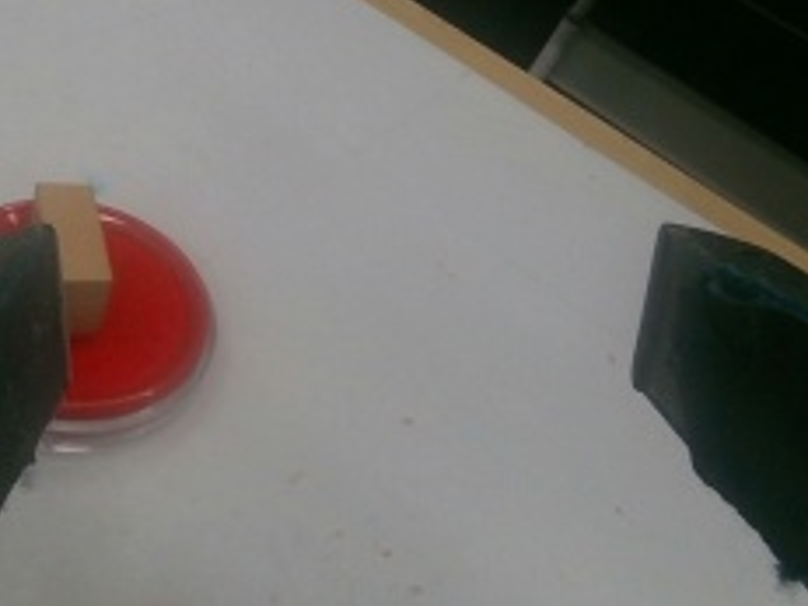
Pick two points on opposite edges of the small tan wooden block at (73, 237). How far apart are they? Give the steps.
Actual size ~ 4.0 cm
Edge pixels: (57, 182), (99, 327)
Size in pixels = sqrt((99 - 57)**2 + (327 - 182)**2) = 151 px
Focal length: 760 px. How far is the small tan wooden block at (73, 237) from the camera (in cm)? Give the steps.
Depth = focal length * actual size / size in pixels = 760 * 4.0 / 151 = 20.1 cm
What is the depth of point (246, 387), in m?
0.224
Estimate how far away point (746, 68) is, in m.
1.485
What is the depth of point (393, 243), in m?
0.301
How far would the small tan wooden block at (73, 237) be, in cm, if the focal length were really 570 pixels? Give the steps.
Depth = focal length * actual size / size in pixels = 570 * 4.0 / 151 = 15.1 cm
